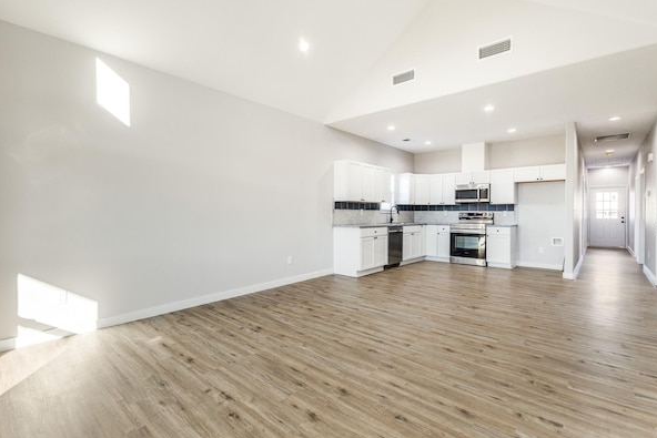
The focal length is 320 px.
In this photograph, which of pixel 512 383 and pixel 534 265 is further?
pixel 534 265

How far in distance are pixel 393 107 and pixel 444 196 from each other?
11.5ft

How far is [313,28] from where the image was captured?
3.88 metres

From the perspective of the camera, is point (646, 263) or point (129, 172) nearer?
point (129, 172)

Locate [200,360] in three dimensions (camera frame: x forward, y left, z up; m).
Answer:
(2.59, 1.03, -1.14)

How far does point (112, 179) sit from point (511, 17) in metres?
4.77

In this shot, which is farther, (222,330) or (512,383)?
(222,330)

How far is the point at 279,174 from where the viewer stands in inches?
200

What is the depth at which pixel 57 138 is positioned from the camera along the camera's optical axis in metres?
3.06

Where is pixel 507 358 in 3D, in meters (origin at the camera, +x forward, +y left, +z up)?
(2.56, -1.45, -1.13)

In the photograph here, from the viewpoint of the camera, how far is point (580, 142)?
23.0 ft

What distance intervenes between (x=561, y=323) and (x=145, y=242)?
462 centimetres

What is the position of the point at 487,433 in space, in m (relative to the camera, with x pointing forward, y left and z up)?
(1.69, -0.85, -1.14)

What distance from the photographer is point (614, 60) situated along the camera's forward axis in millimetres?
3211

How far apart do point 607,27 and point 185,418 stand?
482cm

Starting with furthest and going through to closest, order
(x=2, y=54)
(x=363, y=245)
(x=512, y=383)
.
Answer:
(x=363, y=245) > (x=2, y=54) > (x=512, y=383)

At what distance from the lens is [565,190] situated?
19.4ft

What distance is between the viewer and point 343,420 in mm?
1822

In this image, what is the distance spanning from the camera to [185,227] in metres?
3.99

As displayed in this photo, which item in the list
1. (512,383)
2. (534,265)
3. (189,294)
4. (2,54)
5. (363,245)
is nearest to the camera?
(512,383)

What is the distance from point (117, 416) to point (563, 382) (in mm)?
2879

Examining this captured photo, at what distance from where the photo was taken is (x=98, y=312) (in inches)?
130

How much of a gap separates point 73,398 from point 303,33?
4.11 meters
